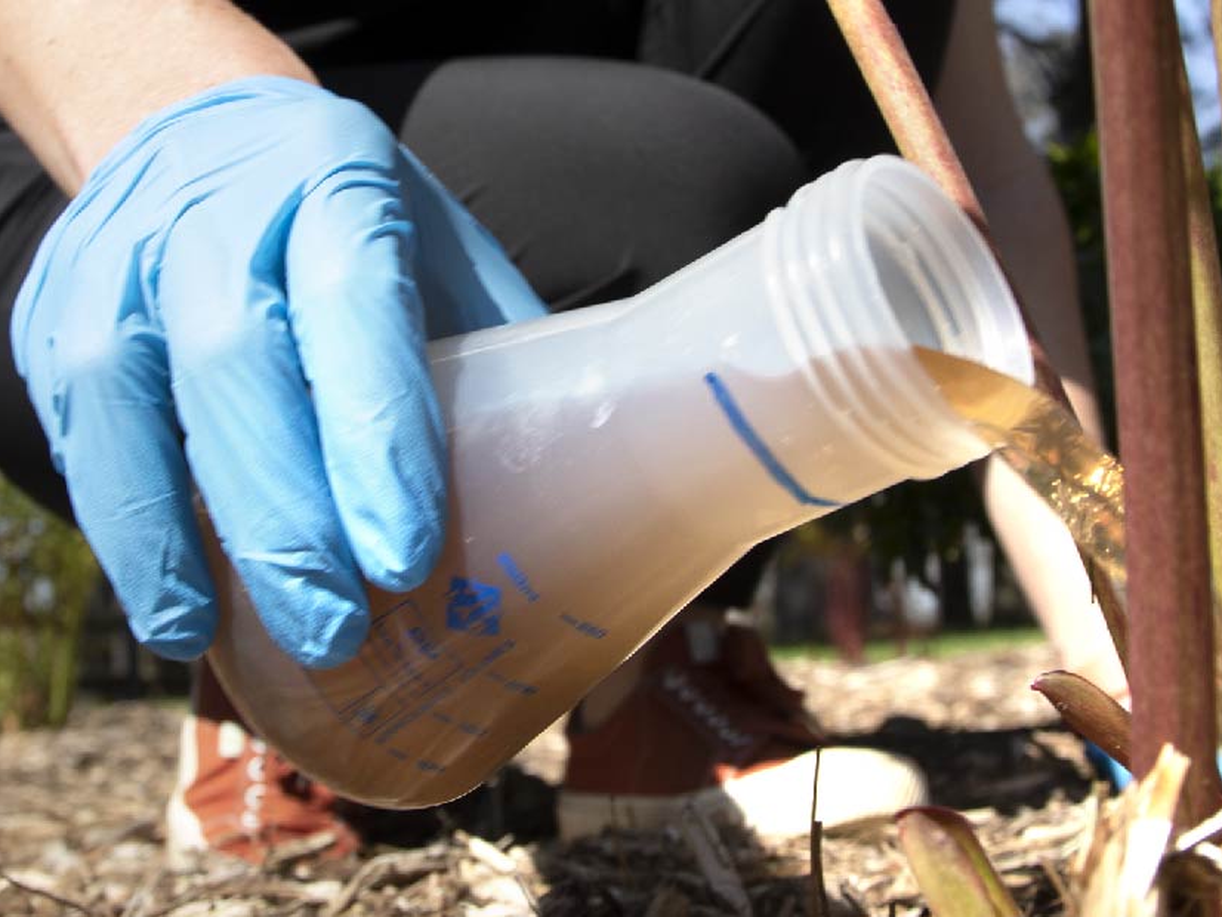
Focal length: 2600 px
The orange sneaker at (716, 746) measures 8.0 cm across.
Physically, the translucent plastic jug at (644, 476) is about 18.3 cm in length.
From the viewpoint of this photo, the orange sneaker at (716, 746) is 110.3 cm away.
